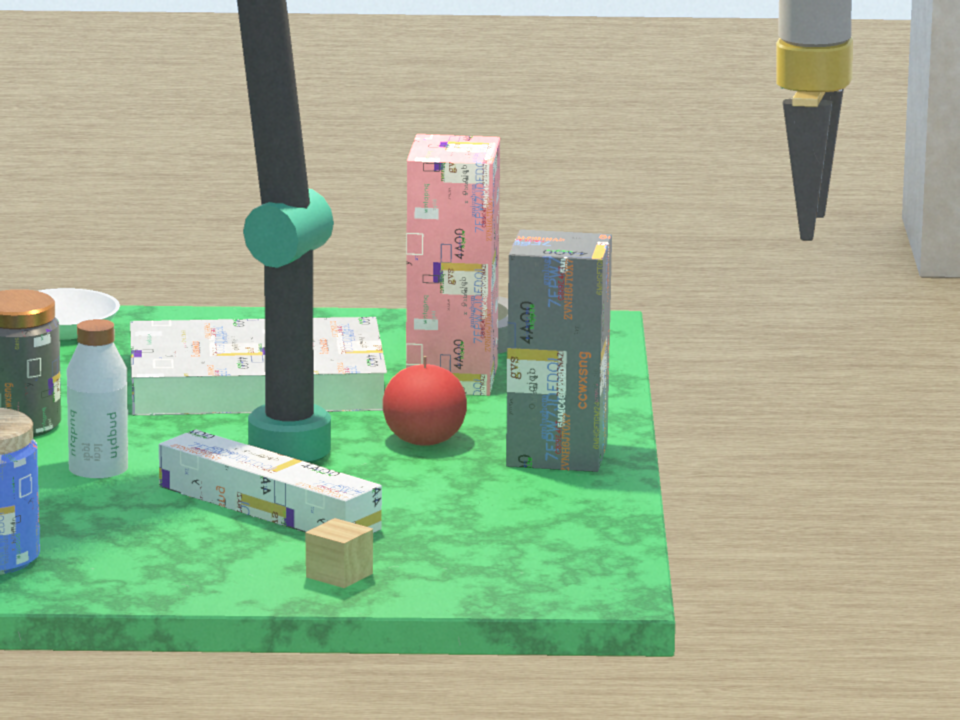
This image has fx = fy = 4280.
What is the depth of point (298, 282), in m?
3.48
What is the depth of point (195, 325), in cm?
374.7
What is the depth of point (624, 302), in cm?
646.3
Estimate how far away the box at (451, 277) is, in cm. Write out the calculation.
Real span: about 20.2 cm
Opposite edges: (451, 372), (453, 136)
Span in the image = sqrt((453 - 451)^2 + (372 - 136)^2) = 236 px
Distance from the camera = focal length * real span / span in the image = 4280 * 20.2 / 236 = 366.3 cm
